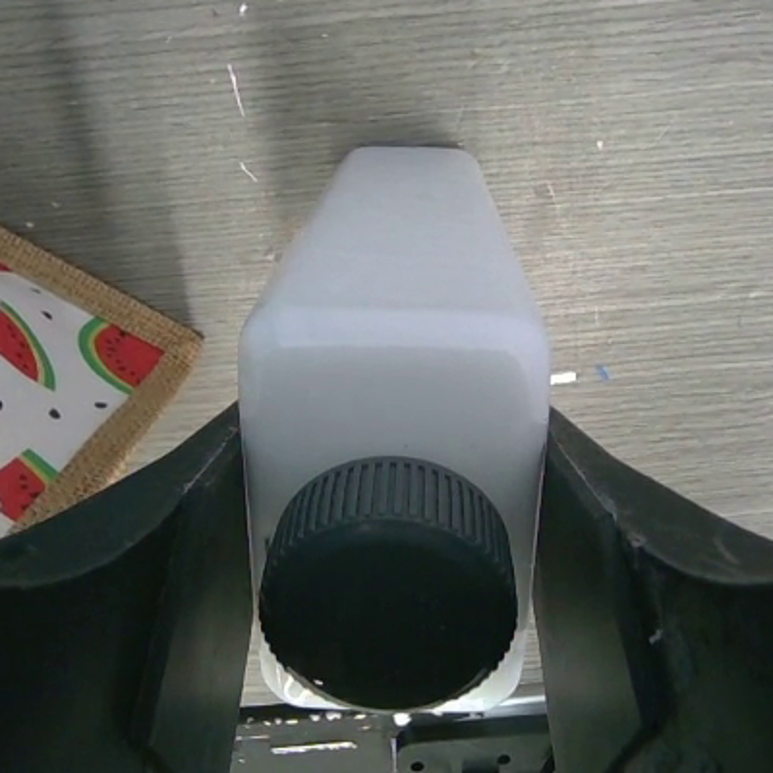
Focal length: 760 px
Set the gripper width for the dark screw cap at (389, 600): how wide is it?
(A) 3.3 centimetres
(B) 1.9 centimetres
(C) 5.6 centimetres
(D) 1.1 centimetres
A
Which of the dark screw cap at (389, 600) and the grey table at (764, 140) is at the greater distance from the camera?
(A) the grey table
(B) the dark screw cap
A
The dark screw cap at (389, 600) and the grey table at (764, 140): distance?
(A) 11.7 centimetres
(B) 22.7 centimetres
B
